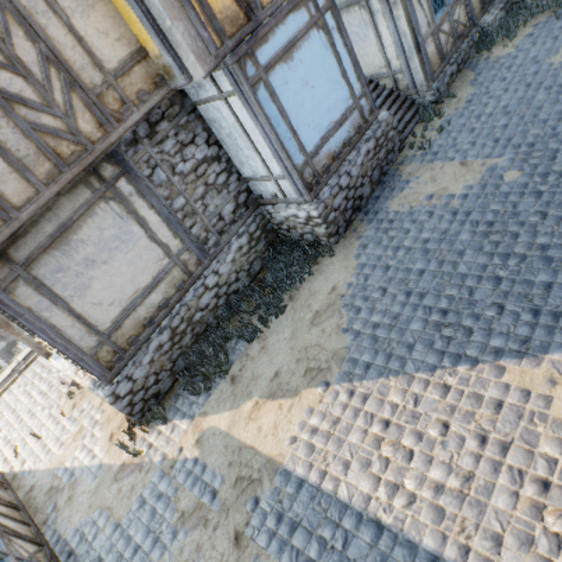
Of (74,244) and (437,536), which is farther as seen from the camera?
(74,244)

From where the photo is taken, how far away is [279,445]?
663 centimetres

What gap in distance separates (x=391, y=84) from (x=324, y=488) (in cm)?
1008

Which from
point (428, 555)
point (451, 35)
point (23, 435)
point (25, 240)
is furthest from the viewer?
point (451, 35)

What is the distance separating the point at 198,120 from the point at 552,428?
25.8 feet

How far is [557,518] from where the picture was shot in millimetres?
4265

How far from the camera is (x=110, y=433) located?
8.91m

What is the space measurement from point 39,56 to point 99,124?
3.57ft

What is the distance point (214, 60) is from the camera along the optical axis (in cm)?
739

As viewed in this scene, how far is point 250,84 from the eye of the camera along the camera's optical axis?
306 inches

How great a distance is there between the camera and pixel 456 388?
5801 mm

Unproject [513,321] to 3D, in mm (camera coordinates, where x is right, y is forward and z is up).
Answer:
(3269, 6055, -576)

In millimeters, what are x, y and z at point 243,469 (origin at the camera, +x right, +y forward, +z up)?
(-555, 6665, -2875)

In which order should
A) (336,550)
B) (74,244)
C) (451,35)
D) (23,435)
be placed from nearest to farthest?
(336,550) < (74,244) < (23,435) < (451,35)

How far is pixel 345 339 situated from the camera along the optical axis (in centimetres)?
744

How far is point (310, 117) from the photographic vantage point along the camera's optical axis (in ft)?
29.1

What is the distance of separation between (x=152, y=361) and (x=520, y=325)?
20.9 feet

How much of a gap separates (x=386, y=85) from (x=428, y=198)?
14.7 ft

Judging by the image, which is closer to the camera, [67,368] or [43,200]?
[43,200]

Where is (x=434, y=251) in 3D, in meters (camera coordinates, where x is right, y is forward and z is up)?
(2.74, 7.81, 0.50)

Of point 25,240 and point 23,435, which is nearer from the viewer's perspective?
point 25,240

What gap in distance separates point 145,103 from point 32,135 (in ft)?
6.06

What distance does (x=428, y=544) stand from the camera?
4.69 meters
